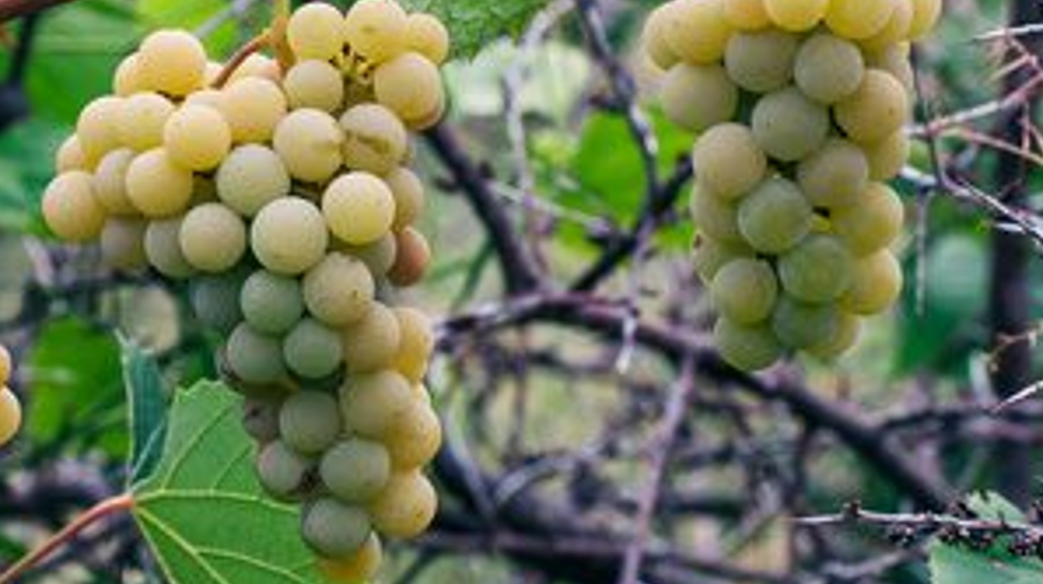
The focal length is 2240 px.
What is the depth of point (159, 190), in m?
0.50
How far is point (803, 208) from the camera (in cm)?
49.6
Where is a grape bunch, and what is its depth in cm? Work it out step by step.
Pixel: (285, 250)
Opposite edges: (194, 40), (376, 564)
Apparent span = sqrt((376 - 194)^2 + (564 - 40)^2) = 555 px
Real span: about 12.5 cm
Depth = focal length * real span / apparent span = 2240 * 12.5 / 555 = 50.5 cm
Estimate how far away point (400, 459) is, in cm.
51.5
